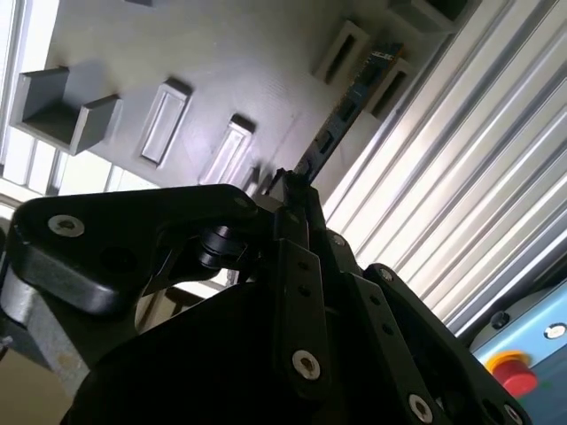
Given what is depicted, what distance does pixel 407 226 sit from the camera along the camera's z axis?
0.281 meters

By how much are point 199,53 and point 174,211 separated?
0.163 meters

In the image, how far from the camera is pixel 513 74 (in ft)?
0.745

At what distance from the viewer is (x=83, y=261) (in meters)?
0.066

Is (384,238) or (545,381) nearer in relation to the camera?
(384,238)

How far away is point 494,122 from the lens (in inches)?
9.52

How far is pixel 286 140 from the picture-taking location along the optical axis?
240 millimetres

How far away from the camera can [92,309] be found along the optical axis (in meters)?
0.066

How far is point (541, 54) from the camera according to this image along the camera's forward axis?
22.1 centimetres

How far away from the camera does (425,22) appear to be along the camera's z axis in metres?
0.185

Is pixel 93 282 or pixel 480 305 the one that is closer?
pixel 93 282

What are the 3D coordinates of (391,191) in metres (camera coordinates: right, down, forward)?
(0.083, -0.015, 0.267)

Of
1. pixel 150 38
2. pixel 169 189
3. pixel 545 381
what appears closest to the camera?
pixel 169 189

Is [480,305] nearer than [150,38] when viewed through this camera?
No

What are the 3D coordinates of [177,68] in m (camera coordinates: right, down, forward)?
(-0.066, -0.090, 0.219)

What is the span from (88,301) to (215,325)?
0.025 metres

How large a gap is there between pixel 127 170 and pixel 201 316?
0.208 metres

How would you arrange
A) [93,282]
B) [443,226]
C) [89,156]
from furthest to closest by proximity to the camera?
1. [443,226]
2. [89,156]
3. [93,282]

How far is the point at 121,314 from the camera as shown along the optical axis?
0.069m

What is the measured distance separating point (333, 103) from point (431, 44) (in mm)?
69

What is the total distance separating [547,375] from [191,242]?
362 mm

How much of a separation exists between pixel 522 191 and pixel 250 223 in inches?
9.98

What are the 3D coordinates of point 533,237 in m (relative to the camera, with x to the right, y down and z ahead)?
(0.207, 0.021, 0.285)
